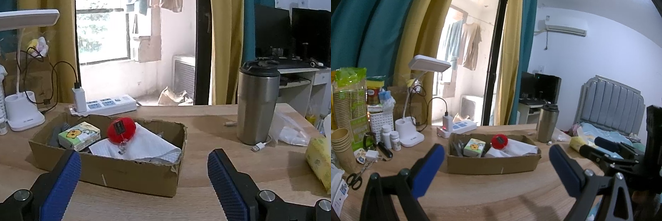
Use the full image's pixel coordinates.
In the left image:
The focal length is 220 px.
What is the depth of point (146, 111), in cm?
62.1
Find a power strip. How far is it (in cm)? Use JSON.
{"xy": [108, 104], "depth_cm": 60.5}
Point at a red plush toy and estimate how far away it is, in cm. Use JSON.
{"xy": [121, 131], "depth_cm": 35.8}
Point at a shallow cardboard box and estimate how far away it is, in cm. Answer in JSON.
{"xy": [126, 177], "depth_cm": 29.9}
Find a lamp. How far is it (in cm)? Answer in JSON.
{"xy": [23, 112], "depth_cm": 53.6}
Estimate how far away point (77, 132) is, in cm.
36.9
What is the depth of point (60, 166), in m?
0.10
